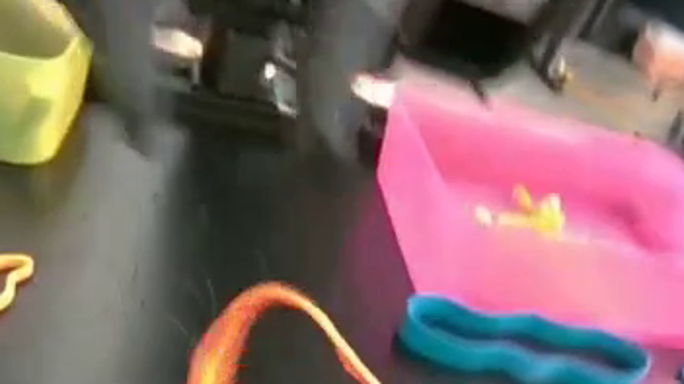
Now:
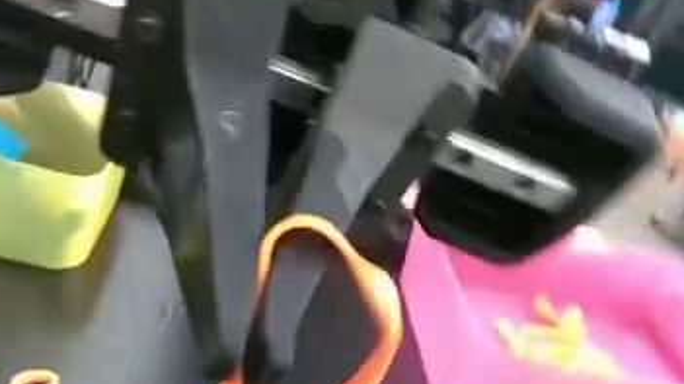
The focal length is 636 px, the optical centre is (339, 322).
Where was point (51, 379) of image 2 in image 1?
[26, 263]
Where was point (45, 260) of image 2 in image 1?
[10, 154]
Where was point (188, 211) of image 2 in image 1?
moved
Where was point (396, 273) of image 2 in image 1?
[373, 168]
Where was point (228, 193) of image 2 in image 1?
out of view
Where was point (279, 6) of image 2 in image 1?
out of view
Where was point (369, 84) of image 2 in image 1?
out of view
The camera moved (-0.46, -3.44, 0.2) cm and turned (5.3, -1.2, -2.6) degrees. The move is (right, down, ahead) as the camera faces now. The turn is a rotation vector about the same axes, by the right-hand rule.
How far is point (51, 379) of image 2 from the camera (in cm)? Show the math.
Match in image 1: (26, 263)
Lens distortion: small
Without the rotation = (26, 263) rotated by (-5.3, 1.2, 2.6) degrees = (46, 309)
Shift in y = 309 − 379 = -70 px
Pixels from centre = 309 − 322 = -13 px
Depth = (focal length × move down − pixels from centre × move ahead) / shift = (636 × (-3.44) − (-13) × 0.2) / (-70) = (-2187.84 − (-2.6)) / (-70) = -2185.24 / (-70) = 31.2 cm
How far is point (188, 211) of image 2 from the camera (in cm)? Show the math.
Match in image 1: it moved, so can't triangulate
Depth ≈ 11.6 cm
